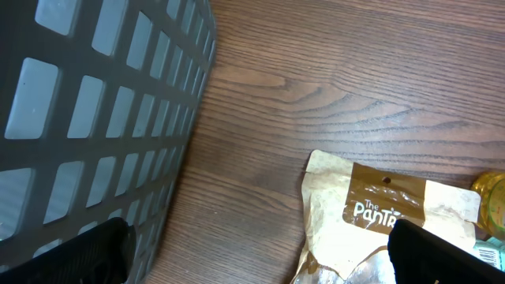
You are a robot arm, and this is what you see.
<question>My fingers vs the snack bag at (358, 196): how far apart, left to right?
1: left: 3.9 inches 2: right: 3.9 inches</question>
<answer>2</answer>
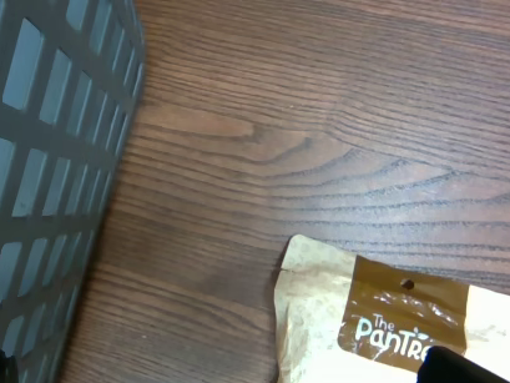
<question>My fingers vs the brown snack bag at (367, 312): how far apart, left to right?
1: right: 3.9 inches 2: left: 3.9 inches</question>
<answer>1</answer>
